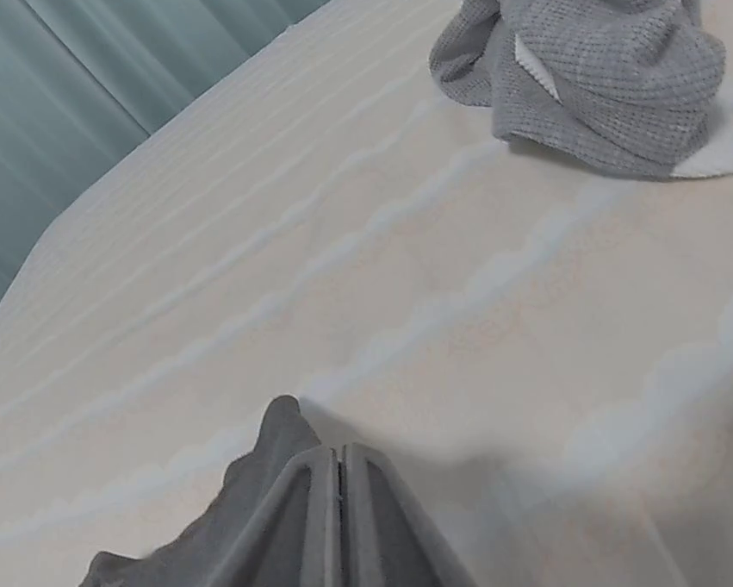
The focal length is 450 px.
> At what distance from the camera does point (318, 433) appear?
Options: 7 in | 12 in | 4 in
7 in
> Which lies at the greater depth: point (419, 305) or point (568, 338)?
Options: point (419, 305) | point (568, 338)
point (419, 305)
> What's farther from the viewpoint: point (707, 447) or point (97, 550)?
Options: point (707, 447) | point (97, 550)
point (97, 550)
